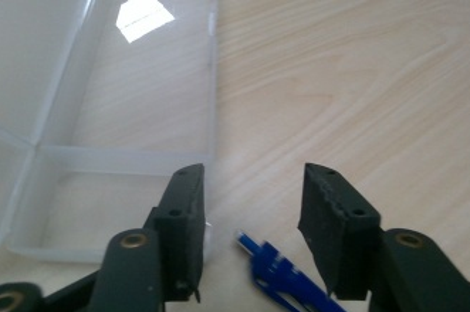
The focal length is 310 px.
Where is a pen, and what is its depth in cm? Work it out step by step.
Pixel: (286, 280)
Endpoints: (283, 306), (308, 278)
Size in pixels = sqrt((308 - 283)^2 + (306 - 278)^2) = 38 px
Physical size ≈ 1.5 cm
Distance = focal length * physical size / size in pixels = 310 * 1.5 / 38 = 12.2 cm
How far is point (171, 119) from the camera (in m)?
0.16
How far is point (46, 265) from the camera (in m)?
0.12
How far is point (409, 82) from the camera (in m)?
0.19
